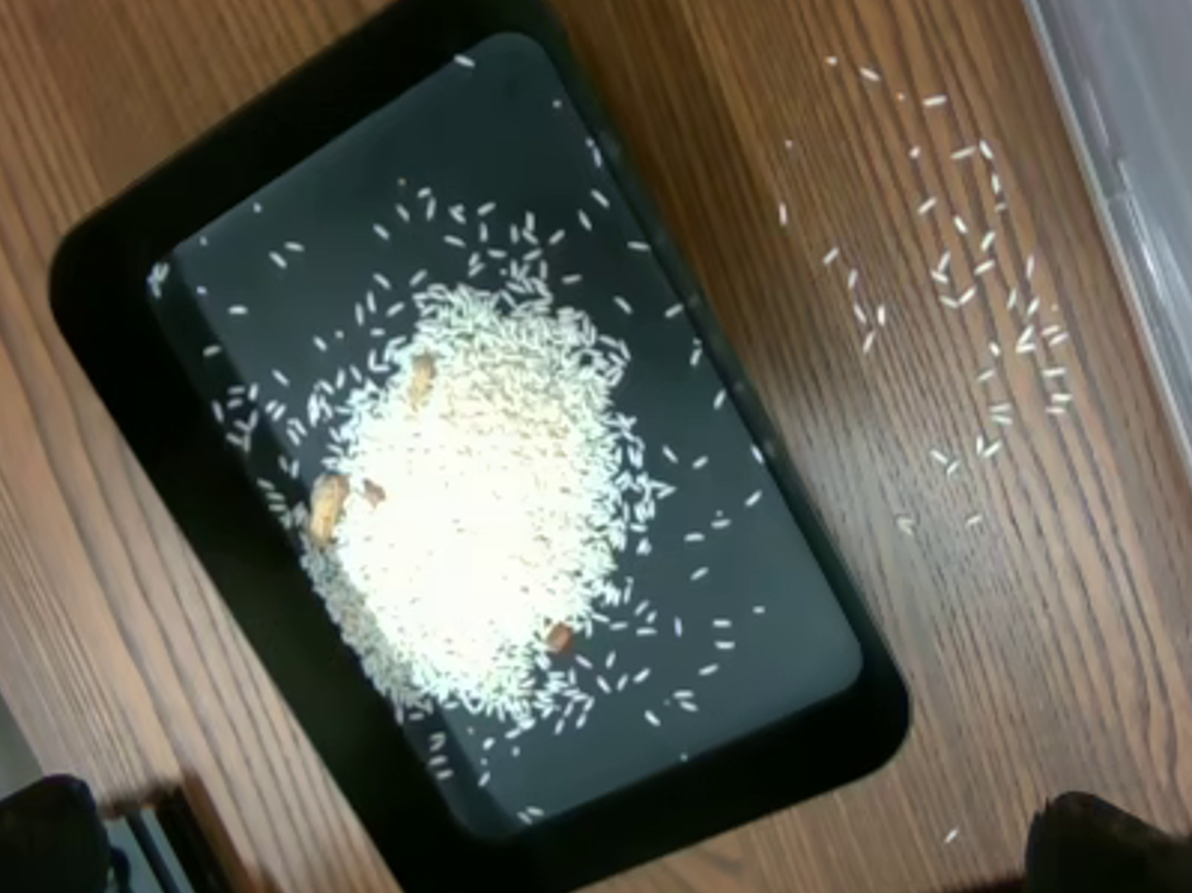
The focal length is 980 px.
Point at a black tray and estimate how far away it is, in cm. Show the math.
Location: (437, 117)
Endpoints: (266, 94), (666, 848)
Apparent size = √((666 - 266)² + (848 - 94)²) = 854 px
Physical size ≈ 28.9 cm
Depth = focal length × physical size / apparent size = 980 × 28.9 / 854 = 33.2 cm
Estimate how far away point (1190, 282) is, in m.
0.286
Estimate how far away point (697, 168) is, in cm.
30.8
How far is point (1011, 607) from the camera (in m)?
0.321
